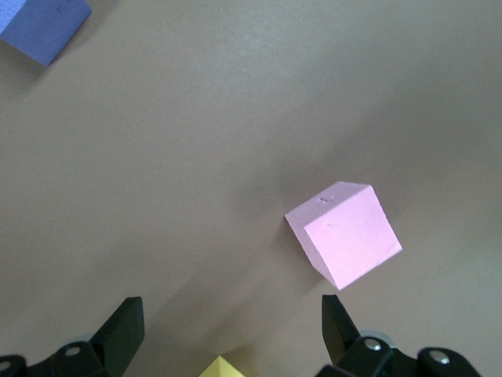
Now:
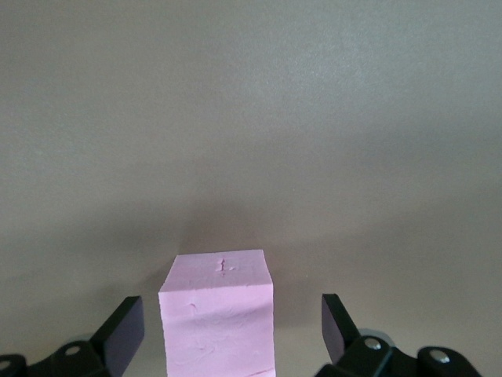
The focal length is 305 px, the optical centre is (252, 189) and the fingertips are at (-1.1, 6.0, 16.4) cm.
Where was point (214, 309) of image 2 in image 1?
[343, 221]
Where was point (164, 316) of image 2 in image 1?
[314, 241]
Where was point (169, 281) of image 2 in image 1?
[301, 222]
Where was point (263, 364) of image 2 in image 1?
[389, 241]
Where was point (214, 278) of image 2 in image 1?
[329, 204]
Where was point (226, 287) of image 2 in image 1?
[343, 202]
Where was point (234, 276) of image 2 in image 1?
[340, 197]
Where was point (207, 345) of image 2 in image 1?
[350, 246]
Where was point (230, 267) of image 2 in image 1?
[330, 197]
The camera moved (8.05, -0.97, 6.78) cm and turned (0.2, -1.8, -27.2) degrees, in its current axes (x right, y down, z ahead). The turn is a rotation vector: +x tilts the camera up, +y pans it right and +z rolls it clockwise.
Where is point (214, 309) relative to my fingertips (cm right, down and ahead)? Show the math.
Same point in image 1: (343, 221)
Lens distortion: small
With the camera's turn undone = (343, 221) rotated by (-0.2, 1.8, 27.2) degrees = (328, 263)
Disparity in x = 328 - 214 = 114 px
Pixels from centre = 328 - 252 = 76 px
Depth = (focal length * move right - pixels from centre * move ahead) / disparity = (305 * 8.05 - 76 * 6.78) / 114 = (2455.25 - 515.28) / 114 = 1939.97 / 114 = 17.0 cm
Right of the camera = (x - centre x) * depth / focal length = (214 - 252) * 17.0 / 305 = -2.1 cm
Down from the camera = (y - centre y) * depth / focal length = (309 - 189) * 17.0 / 305 = 6.7 cm
Offset = (right, down, depth) - fingertips = (-2.1, 6.7, 17.0) - (-1.1, 6.0, 16.4) = (-1.0, 0.7, 0.6) cm
Is that point where the fingertips would close? maybe
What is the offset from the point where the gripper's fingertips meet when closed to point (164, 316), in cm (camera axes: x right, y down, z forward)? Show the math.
Same point in image 1: (314, 241)
Lens distortion: small
With the camera's turn undone = (314, 241) rotated by (-0.2, 1.8, 27.2) degrees = (293, 267)
Disparity in x = 293 - 164 = 129 px
Pixels from centre = 293 - 252 = 41 px
Depth = (focal length * move right - pixels from centre * move ahead) / disparity = (305 * 8.05 - 41 * 6.78) / 129 = (2455.25 - 277.98) / 129 = 2177.27 / 129 = 16.9 cm
Right of the camera = (x - centre x) * depth / focal length = (164 - 252) * 16.9 / 305 = -4.9 cm
Down from the camera = (y - centre y) * depth / focal length = (316 - 189) * 16.9 / 305 = 7.0 cm
Offset = (right, down, depth) - fingertips = (-4.9, 7.0, 16.9) - (-1.1, 6.0, 16.4) = (-3.8, 1.0, 0.5) cm
Is that point where the fingertips would close? maybe
